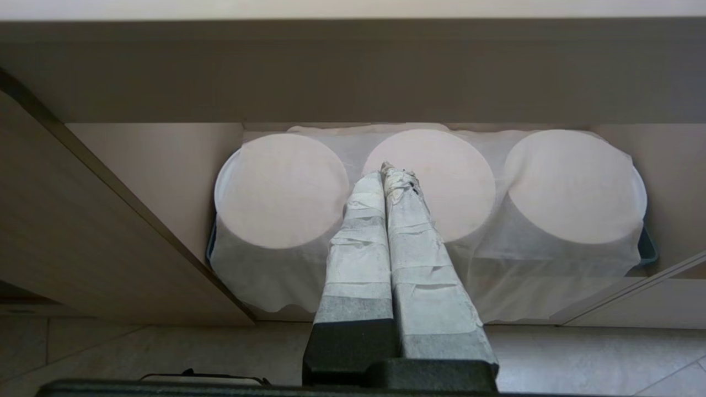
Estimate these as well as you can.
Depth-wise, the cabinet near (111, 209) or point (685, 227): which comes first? cabinet near (111, 209)
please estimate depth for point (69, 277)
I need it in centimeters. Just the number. 62.2
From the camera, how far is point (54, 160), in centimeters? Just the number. 32.6
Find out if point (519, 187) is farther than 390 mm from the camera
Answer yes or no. Yes
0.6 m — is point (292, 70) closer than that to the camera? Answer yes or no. Yes
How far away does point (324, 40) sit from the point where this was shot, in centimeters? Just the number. 21.8
